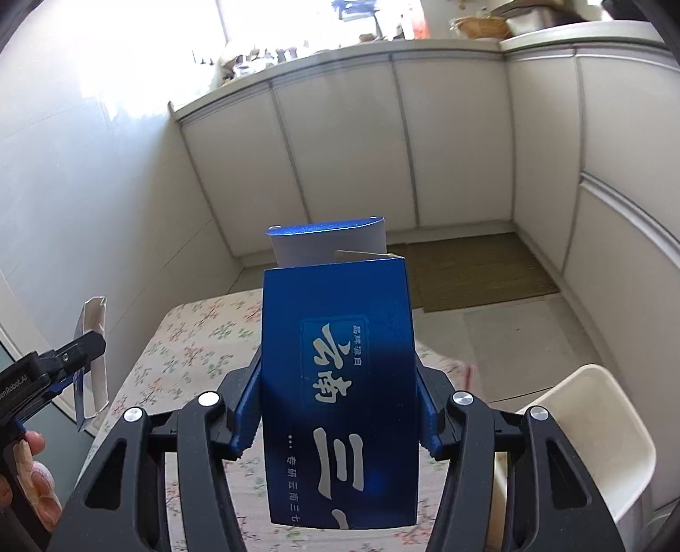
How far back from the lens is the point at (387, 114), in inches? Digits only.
29.2
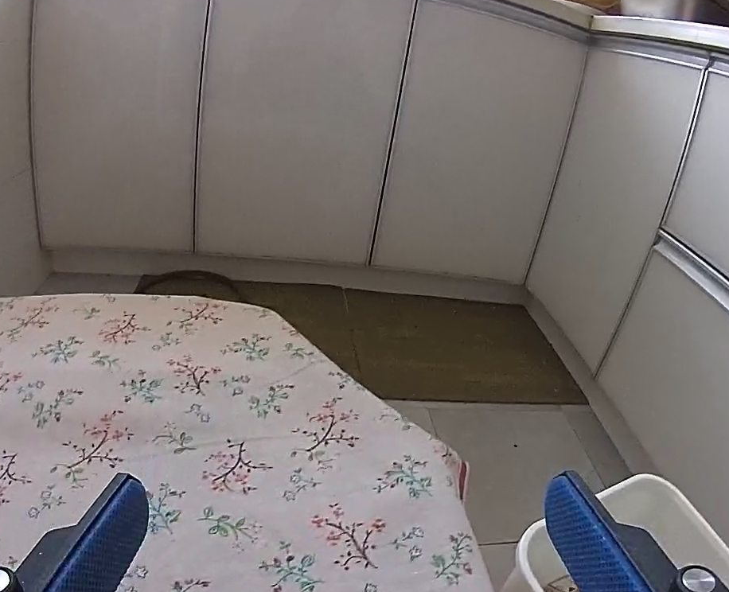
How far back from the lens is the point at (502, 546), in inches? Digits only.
24.0
